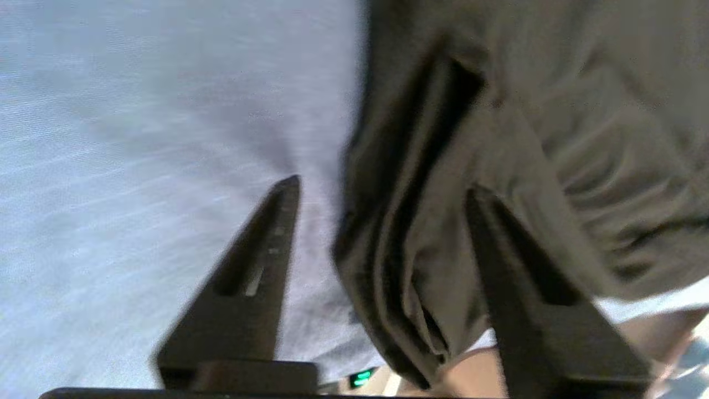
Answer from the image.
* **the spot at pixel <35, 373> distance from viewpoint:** 136 millimeters.
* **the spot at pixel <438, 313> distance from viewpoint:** 135 millimeters.
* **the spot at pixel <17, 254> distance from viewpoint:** 112 millimeters.
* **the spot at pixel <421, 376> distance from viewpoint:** 143 millimeters.
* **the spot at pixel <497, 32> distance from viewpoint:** 148 millimeters.
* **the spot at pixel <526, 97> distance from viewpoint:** 169 millimeters.
